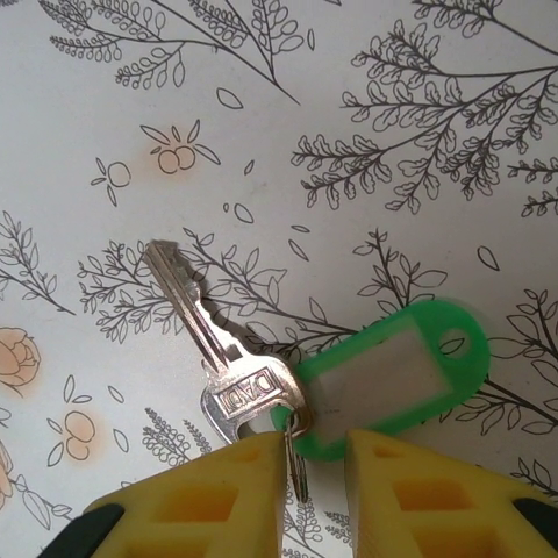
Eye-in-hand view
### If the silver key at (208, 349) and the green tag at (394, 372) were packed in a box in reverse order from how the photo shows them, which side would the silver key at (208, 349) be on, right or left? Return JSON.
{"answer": "right"}

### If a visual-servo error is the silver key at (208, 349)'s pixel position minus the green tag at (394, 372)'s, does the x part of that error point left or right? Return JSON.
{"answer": "left"}

